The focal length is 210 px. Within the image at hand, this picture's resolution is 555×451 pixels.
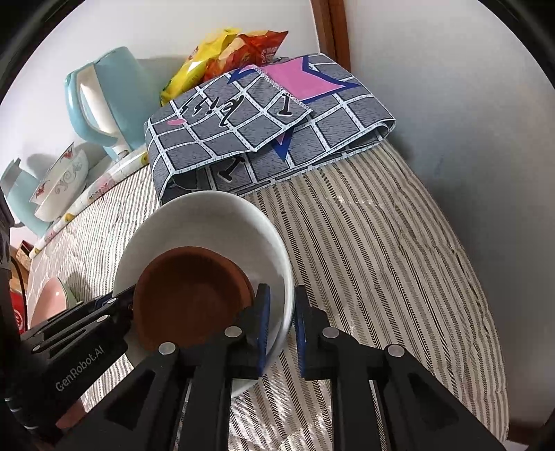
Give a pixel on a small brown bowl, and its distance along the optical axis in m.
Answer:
[189,295], 0.123 m

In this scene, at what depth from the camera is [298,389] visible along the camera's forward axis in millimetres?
118

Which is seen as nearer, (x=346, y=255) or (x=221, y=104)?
(x=346, y=255)

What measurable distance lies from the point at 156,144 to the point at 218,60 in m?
0.158

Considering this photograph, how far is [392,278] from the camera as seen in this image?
0.466 feet

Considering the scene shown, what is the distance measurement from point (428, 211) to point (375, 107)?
0.374ft

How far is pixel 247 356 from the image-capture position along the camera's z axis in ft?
0.224

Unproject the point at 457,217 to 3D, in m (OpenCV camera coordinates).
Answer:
(0.282, -0.032, 0.257)

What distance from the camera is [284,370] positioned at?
126 mm

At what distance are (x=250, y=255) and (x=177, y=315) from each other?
0.200ft

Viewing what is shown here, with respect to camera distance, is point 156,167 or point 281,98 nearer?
point 156,167

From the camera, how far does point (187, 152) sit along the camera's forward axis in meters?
0.170

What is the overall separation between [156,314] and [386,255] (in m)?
0.166

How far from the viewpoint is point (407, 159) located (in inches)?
13.38

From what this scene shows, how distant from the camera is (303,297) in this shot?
3.92 inches

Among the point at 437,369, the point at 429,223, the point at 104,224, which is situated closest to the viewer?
the point at 437,369

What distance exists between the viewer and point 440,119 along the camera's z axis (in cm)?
21.1

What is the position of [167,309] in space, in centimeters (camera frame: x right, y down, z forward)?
(-7.1, 4.5, 11.4)
